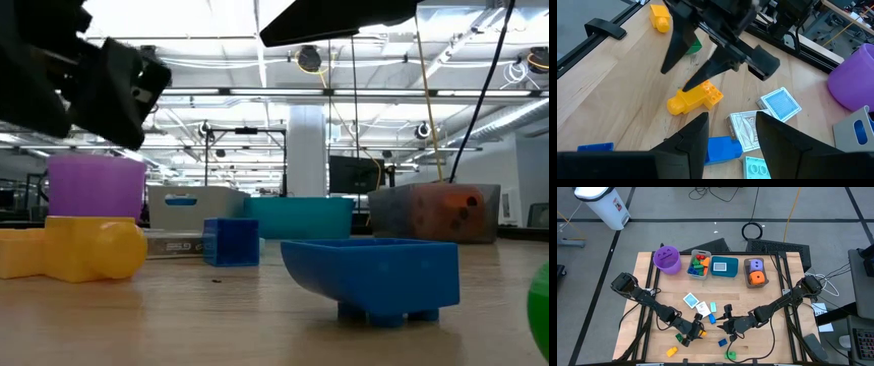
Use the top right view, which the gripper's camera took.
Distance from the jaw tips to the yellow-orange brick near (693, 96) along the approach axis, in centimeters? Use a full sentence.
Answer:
Along the gripper's pointing direction, the yellow-orange brick near (693, 96) lies ahead of the fingertips by 13.4 cm.
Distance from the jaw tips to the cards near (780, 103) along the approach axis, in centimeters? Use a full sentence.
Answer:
Along the gripper's pointing direction, the cards near (780, 103) lies ahead of the fingertips by 20.9 cm.
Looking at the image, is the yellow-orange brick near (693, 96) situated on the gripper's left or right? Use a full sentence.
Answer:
In the photo, the yellow-orange brick near (693, 96) is found to the left of the gripper.
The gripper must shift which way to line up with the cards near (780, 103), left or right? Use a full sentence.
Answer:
Relative to my fingers, the cards near (780, 103) is on my right.
